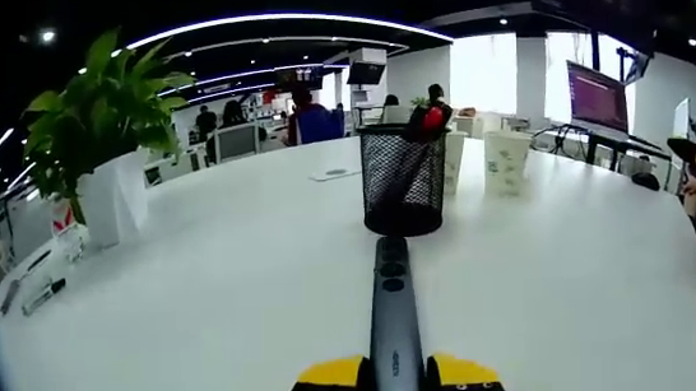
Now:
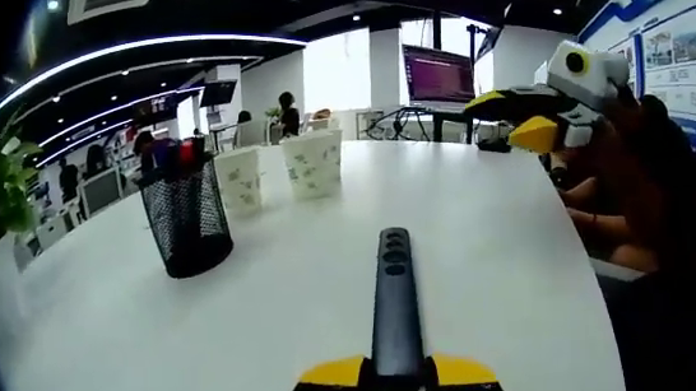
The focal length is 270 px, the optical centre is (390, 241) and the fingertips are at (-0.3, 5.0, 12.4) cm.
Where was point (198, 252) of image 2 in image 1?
[400, 216]
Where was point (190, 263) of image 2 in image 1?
[392, 223]
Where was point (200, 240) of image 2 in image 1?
[403, 205]
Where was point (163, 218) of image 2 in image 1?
[381, 173]
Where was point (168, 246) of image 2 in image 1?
[374, 201]
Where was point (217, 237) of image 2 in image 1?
[428, 206]
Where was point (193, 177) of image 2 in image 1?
[428, 144]
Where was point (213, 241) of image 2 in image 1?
[418, 210]
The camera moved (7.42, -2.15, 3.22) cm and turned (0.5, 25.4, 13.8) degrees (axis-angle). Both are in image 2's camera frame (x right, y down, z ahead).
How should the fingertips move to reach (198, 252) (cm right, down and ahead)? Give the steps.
Match in image 1: (400, 216)
Lens distortion: too large to triangulate
Depth ≈ 19.0 cm
Right of the camera ≈ -16.6 cm
Down from the camera ≈ 0.9 cm
Offset = (right, down, depth) − fingertips = (-16.6, 0.9, 19.0) − (-0.3, 5.0, 12.4) = (-16.3, -4.1, 6.6) cm
Would closing now pinch that exact spot? no
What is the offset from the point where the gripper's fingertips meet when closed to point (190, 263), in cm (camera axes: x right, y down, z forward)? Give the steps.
Match in image 1: (392, 223)
Lens distortion: too large to triangulate
Depth ≈ 18.7 cm
Right of the camera ≈ -17.4 cm
Down from the camera ≈ 1.8 cm
Offset = (right, down, depth) − fingertips = (-17.4, 1.8, 18.7) − (-0.3, 5.0, 12.4) = (-17.1, -3.2, 6.3) cm
Would closing now pinch that exact spot? no
